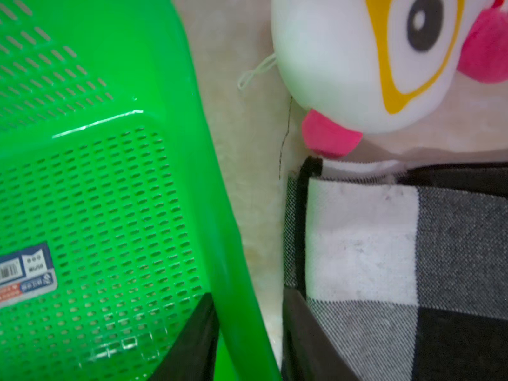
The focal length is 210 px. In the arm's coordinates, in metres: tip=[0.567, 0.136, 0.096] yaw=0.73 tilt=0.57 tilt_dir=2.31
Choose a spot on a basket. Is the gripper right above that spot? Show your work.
Basket: at (90, 181)
Going straight down, the gripper lands at: (247, 268)
Error right in the image ~ -0.128 m
Error up in the image ~ 0.064 m
Image right, in the arm's axes = (cos(yaw), sin(yaw)) = (cos(0.73), sin(0.73)) = (0.745, 0.667)
Image up, in the arm's axes = (-sin(yaw), cos(yaw)) = (-0.667, 0.745)
Move = error right * image right + error up * image up = -0.128 * (0.745, 0.667) + 0.064 * (-0.667, 0.745) = (-0.138, -0.038) m
New position = tip + move = (0.567, 0.136) + (-0.138, -0.038) = (0.429, 0.098) m
Length of the move = sqrt((-0.138)**2 + (-0.038)**2) = 0.143 m
Lined up (within 0.02 m)? 0.143 >= 0.02, so no
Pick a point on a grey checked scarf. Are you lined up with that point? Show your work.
Grey checked scarf: at (436, 246)
Going straight down, the gripper lands at: (247, 268)
Error right in the image ~ 0.133 m
Error up in the image ~ 0.019 m
Image right, in the arm's axes = (cos(yaw), sin(yaw)) = (cos(0.73), sin(0.73)) = (0.745, 0.667)
Image up, in the arm's axes = (-sin(yaw), cos(yaw)) = (-0.667, 0.745)
Move = error right * image right + error up * image up = 0.133 * (0.745, 0.667) + 0.019 * (-0.667, 0.745) = (0.086, 0.103) m
New position = tip + move = (0.567, 0.136) + (0.086, 0.103) = (0.653, 0.239) m
Length of the move = sqrt(0.086**2 + 0.103**2) = 0.134 m
Lined up (within 0.02 m)? 0.134 >= 0.02, so no
